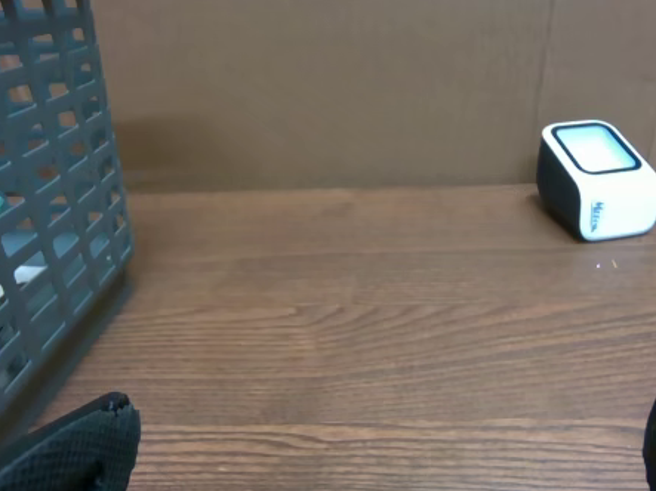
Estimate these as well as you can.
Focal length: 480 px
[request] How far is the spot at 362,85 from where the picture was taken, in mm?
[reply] 575 mm
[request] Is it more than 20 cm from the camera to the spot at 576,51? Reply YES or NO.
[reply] YES
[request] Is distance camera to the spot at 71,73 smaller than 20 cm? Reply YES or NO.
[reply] NO
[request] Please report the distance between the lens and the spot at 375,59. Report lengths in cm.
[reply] 55.8 cm
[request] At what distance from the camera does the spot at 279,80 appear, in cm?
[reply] 58.9 cm
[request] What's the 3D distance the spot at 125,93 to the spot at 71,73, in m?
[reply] 0.302 m
